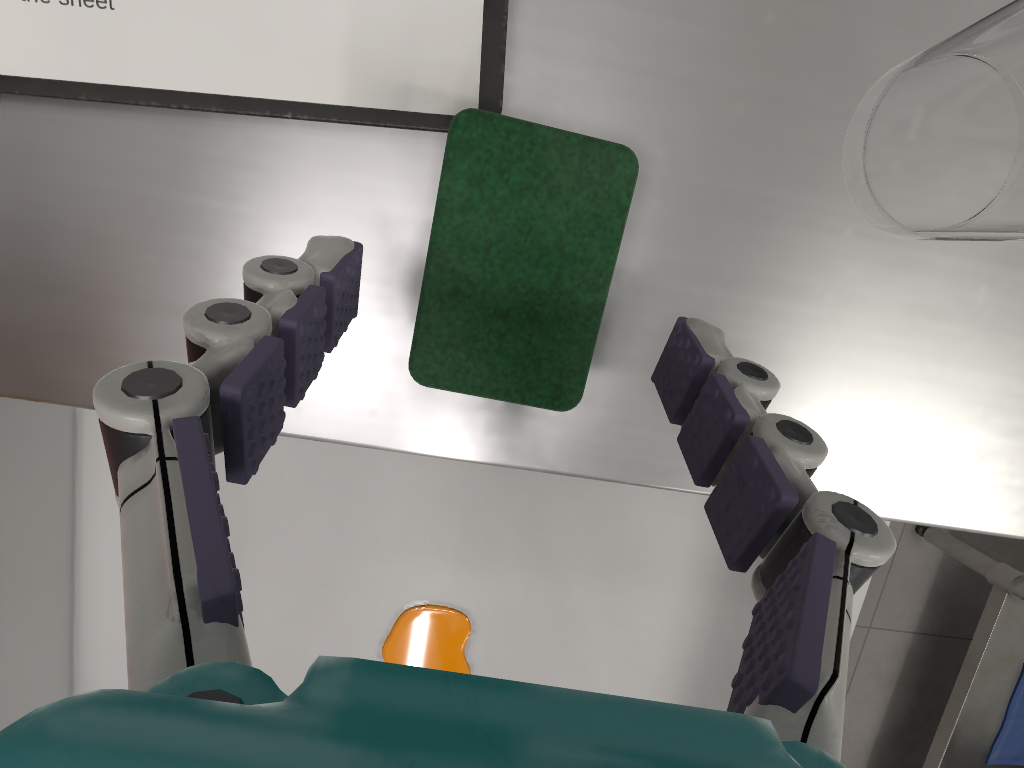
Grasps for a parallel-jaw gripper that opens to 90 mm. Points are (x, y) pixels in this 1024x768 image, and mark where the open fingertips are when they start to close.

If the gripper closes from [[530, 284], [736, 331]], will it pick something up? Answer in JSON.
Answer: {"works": false, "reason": "finger_hits_object"}

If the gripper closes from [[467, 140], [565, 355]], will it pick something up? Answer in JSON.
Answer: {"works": false, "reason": "too_narrow"}

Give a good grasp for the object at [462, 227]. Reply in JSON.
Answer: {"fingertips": [[403, 245], [622, 292]]}

